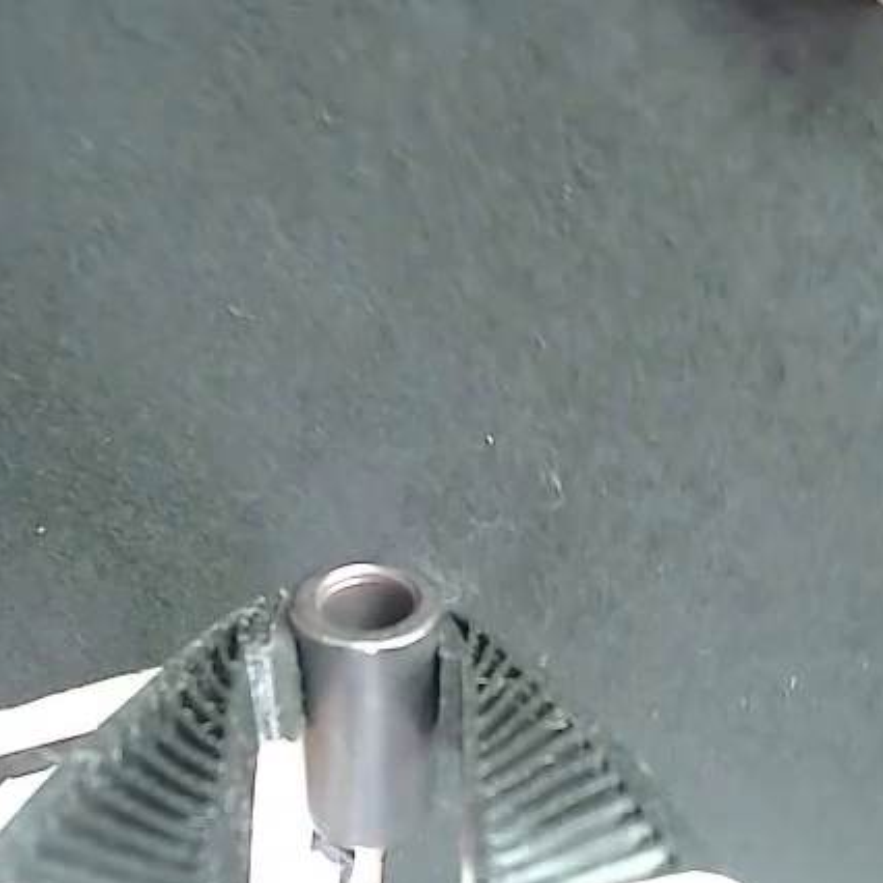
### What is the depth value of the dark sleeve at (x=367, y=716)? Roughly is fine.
It's roughly 12 cm from the lens.

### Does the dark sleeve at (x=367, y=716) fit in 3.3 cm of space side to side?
yes

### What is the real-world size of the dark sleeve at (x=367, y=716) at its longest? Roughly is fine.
Best guess, 4 cm.

